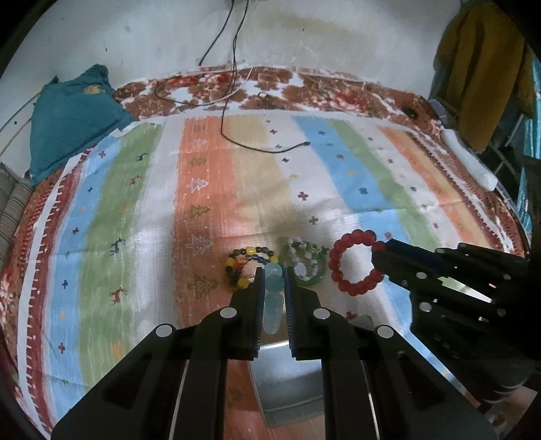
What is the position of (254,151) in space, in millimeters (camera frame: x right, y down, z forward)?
(-44, -160, 442)

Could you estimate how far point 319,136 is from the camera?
1.719 ft

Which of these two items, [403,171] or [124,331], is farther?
[403,171]

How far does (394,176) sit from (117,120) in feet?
2.728

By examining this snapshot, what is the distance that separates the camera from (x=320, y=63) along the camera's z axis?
2.412 ft

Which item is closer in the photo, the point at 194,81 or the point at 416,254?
the point at 416,254

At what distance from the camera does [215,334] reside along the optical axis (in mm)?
65

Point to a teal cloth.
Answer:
(70,115)

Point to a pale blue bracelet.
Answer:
[273,297]

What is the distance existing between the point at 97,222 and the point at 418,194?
0.734 meters

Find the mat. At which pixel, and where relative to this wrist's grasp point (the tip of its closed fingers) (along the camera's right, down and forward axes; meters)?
(142, 190), offset (-0.254, -0.099, 0.209)

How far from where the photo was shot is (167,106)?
0.549m

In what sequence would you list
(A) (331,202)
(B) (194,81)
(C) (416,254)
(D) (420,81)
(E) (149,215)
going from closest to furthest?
(C) (416,254)
(E) (149,215)
(A) (331,202)
(B) (194,81)
(D) (420,81)

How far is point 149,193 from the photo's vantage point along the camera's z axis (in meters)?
0.337

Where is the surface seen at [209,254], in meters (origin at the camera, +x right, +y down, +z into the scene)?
(-0.094, 0.045, 0.291)

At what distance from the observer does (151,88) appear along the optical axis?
1.919 ft

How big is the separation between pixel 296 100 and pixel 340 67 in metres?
0.407

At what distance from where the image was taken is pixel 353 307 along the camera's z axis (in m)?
0.268

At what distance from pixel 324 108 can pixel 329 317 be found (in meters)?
0.758

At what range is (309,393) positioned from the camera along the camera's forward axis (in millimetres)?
191

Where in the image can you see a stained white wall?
[162, 34]
